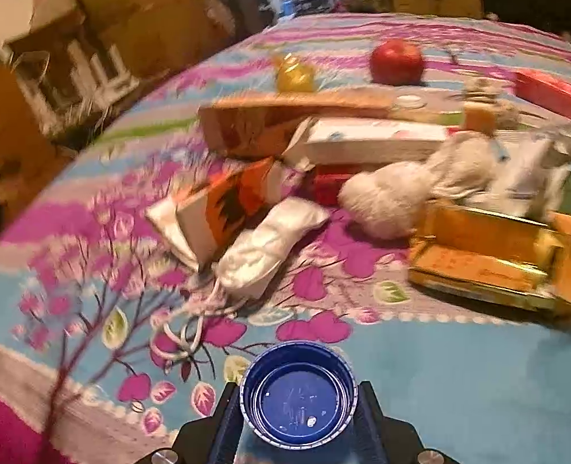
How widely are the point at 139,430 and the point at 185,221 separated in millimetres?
113

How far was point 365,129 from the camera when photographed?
253 millimetres

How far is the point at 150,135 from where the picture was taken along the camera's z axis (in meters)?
0.457

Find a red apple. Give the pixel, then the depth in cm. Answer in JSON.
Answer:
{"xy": [396, 62], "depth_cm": 41.5}

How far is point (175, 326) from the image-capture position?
0.178 m

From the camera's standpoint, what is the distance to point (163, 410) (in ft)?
0.460

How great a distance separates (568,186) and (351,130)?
0.164 m

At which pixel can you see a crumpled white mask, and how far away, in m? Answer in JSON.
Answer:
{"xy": [267, 250], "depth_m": 0.187}

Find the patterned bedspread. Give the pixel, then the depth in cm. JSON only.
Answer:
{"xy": [471, 388], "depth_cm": 12.0}

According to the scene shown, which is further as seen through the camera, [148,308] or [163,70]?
[163,70]

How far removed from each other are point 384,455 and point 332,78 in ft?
1.651

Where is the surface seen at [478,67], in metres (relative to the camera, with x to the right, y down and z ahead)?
(0.309, -0.291, 0.479)

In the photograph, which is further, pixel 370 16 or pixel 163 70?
pixel 163 70

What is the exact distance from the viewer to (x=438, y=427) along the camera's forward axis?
0.111 metres

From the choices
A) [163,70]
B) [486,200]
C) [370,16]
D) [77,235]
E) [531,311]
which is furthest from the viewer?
[163,70]

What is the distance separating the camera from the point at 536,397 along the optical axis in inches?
4.24

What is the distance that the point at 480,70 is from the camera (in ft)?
1.531

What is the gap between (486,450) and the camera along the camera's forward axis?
9.8 cm

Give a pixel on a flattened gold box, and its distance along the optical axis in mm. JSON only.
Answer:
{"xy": [494, 256], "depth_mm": 161}

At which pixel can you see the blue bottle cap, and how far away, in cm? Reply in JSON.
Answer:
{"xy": [299, 397], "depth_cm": 11.3}

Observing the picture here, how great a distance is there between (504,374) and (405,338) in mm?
49

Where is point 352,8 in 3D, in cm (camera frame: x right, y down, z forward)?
(31.2, -115.3, 150.6)
